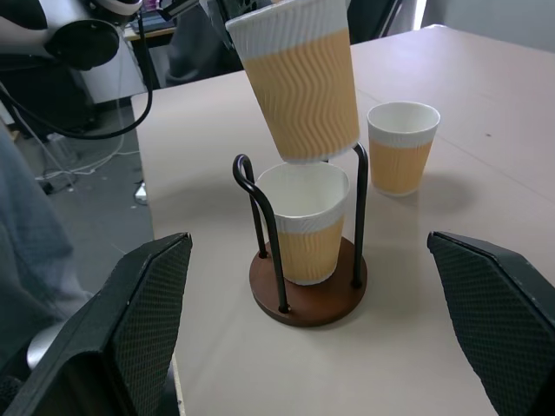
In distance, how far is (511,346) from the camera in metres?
0.068

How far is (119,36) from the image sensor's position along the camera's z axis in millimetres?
370

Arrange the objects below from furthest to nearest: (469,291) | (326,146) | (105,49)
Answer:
1. (105,49)
2. (326,146)
3. (469,291)

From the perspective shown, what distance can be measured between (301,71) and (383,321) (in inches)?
7.74

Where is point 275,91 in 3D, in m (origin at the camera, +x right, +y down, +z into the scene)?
(-0.001, -0.067, 0.198)

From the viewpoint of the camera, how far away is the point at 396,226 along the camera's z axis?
35.1cm

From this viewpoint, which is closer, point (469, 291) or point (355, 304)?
point (469, 291)

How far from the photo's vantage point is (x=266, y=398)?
0.770ft

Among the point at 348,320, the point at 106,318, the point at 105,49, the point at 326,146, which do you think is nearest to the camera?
the point at 106,318

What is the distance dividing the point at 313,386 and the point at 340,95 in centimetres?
19.4

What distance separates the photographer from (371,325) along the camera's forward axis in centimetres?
26.9

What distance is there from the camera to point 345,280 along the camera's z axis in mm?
294

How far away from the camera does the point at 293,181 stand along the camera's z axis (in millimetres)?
283

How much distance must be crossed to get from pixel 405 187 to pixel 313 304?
0.179 m

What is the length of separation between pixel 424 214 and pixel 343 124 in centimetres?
19.5

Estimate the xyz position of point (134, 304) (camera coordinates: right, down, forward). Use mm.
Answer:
(-27, 18, 65)

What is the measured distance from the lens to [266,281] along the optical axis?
0.991 ft

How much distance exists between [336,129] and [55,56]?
1.006ft

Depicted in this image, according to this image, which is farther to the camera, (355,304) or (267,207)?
(355,304)

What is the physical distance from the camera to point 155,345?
73 mm

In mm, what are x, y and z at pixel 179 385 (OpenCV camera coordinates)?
(-72, 130, 248)

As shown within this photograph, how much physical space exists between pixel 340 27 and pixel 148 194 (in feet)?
1.096

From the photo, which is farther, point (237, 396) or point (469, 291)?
point (237, 396)
